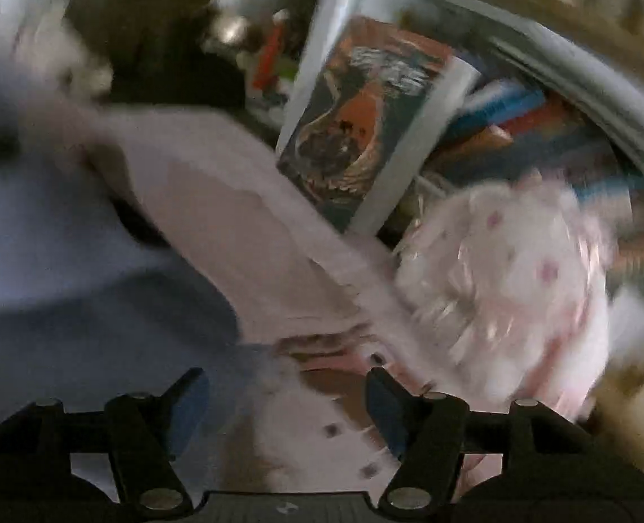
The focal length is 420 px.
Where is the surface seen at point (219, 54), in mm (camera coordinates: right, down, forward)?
(-178, -380, 687)

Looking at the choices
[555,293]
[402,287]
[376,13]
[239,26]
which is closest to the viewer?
[555,293]

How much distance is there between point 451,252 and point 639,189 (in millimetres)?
224

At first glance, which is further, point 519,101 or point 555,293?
point 519,101

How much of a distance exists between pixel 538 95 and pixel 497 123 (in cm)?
6.3

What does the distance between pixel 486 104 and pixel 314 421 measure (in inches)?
15.40

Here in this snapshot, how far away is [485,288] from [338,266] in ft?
0.500

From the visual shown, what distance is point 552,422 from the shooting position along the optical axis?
0.253ft

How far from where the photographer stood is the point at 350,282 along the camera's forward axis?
1.337 ft

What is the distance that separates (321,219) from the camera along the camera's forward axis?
498 mm

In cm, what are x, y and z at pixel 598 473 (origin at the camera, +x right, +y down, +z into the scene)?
(4.9, 3.5, 5.5)

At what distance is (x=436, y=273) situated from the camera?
382mm

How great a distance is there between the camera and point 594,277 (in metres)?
0.282

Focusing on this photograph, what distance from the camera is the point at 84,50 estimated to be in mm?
583

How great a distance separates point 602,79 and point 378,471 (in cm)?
34.9

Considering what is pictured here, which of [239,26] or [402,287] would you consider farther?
[239,26]

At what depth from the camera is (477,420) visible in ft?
0.278

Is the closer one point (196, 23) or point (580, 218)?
point (580, 218)

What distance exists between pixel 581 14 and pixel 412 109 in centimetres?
20.9

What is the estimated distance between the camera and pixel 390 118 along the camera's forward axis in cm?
44.0

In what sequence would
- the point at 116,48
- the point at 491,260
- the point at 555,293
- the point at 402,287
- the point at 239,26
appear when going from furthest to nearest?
the point at 239,26, the point at 116,48, the point at 402,287, the point at 491,260, the point at 555,293

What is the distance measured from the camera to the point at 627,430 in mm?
316

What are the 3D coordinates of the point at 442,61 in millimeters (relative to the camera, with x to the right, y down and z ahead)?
(129, -208, 393)
